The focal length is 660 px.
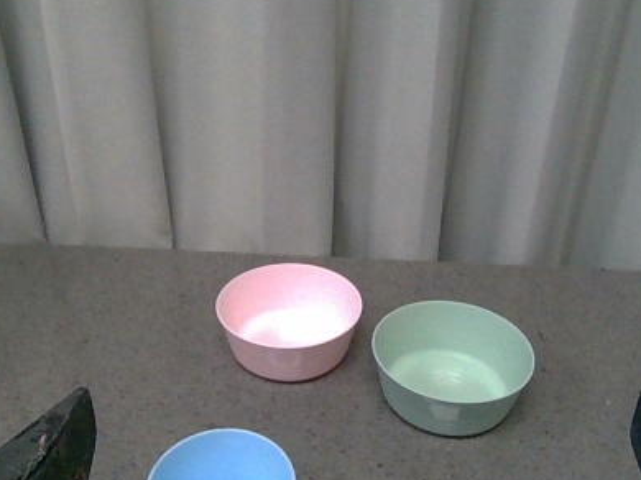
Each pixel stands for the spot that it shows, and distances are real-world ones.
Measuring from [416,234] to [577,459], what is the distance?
0.940ft

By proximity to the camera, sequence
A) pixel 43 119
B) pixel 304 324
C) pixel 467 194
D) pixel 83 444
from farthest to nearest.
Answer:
1. pixel 467 194
2. pixel 43 119
3. pixel 304 324
4. pixel 83 444

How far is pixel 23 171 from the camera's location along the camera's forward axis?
0.661 metres

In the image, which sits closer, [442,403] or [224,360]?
[442,403]

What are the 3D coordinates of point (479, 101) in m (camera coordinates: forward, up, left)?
(0.643, 0.134, -0.153)

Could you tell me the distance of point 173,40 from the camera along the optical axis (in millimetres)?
596

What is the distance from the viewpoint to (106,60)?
0.582 metres

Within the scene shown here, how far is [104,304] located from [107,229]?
114 millimetres

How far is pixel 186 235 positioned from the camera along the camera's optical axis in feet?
2.313

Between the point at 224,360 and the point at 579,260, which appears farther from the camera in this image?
the point at 579,260

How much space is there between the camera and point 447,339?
54.0 cm

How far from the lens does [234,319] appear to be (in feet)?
1.816

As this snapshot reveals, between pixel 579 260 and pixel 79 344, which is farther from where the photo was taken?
pixel 579 260

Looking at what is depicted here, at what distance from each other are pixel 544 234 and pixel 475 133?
5.37 inches

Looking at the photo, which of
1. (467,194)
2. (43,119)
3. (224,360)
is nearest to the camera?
(224,360)

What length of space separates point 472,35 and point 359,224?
0.710ft

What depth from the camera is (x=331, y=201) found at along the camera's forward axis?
67.4 cm

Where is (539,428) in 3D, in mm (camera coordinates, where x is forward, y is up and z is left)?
(478, -138, -160)

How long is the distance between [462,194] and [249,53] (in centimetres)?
26.4

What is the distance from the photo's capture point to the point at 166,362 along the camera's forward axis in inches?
21.02

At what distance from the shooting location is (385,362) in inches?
20.11

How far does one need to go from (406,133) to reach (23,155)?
384 mm

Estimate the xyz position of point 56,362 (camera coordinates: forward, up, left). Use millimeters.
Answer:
(532, -102, 219)
